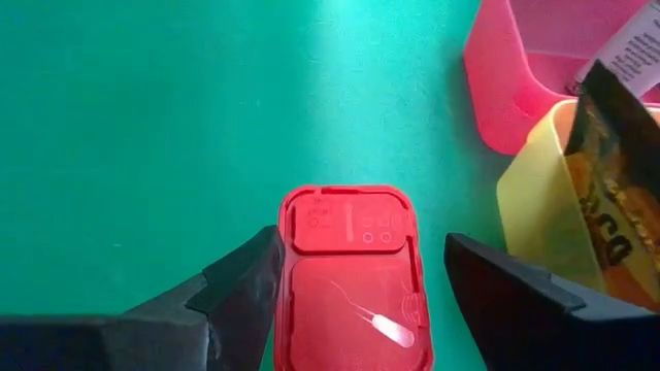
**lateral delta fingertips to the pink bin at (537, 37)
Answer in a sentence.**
The side offset from the fingertips to the pink bin at (537, 37) works out to 0.152 meters to the right.

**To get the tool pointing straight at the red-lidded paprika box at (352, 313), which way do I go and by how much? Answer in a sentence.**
For a straight-on approach to the red-lidded paprika box at (352, 313), shift the end effector 0.005 meters to the left and 0.014 meters down.

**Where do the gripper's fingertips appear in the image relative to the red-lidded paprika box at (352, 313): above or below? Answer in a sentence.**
In the image, the gripper's fingertips are above the red-lidded paprika box at (352, 313).

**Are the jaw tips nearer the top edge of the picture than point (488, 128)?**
No.

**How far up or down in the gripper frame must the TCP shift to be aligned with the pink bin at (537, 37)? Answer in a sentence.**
Measured in the wrist cam image, the pink bin at (537, 37)'s vertical distance from the end effector's aim line is 0.074 meters up.

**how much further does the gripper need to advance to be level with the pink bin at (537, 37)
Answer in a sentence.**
Along where the gripper points, the separation between its tips and the pink bin at (537, 37) is 0.195 meters.

